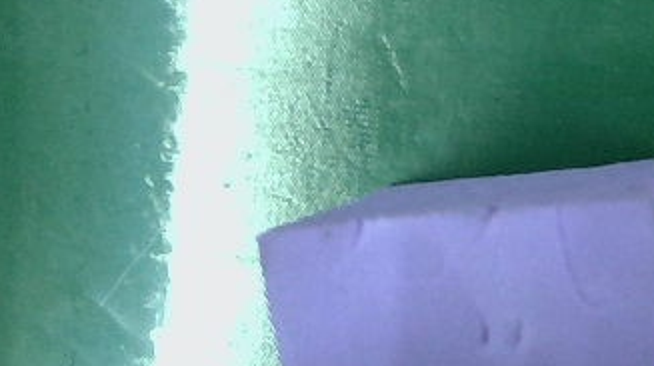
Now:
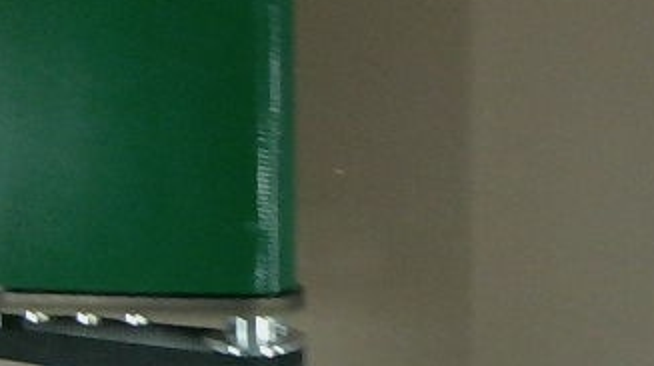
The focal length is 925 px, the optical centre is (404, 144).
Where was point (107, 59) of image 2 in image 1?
out of view
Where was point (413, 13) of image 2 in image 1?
out of view
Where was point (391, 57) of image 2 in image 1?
out of view
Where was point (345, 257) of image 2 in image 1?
out of view
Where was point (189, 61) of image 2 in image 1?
out of view
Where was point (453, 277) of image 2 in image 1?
out of view
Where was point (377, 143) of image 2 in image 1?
out of view
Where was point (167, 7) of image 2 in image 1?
out of view
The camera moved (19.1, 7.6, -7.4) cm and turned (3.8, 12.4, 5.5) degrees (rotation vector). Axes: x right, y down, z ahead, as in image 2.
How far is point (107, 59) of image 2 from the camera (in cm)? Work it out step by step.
Match in image 1: out of view, so can't triangulate
Depth by eye ~ 25.3 cm
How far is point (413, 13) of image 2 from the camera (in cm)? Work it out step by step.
Match in image 1: out of view, so can't triangulate
Depth by eye ~ 32.1 cm
